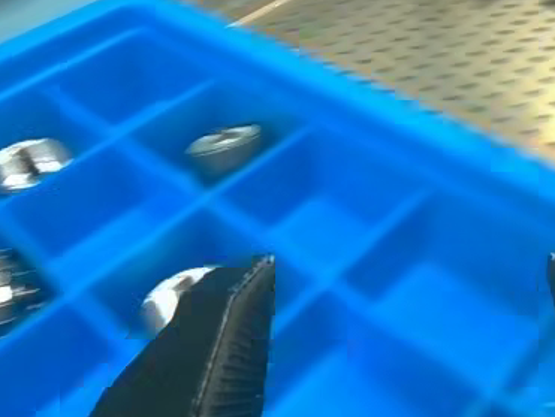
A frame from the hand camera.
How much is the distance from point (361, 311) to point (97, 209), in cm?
They're about 12.2 cm apart.
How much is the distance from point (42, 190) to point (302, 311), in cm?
They're about 11.2 cm apart.
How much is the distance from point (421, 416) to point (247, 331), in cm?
They're about 10.7 cm apart.
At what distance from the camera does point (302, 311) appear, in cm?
Roughly 16.8 cm from the viewpoint.
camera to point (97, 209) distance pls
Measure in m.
The depth is 0.238 m.
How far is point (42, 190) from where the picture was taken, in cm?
22.2 cm from the camera.
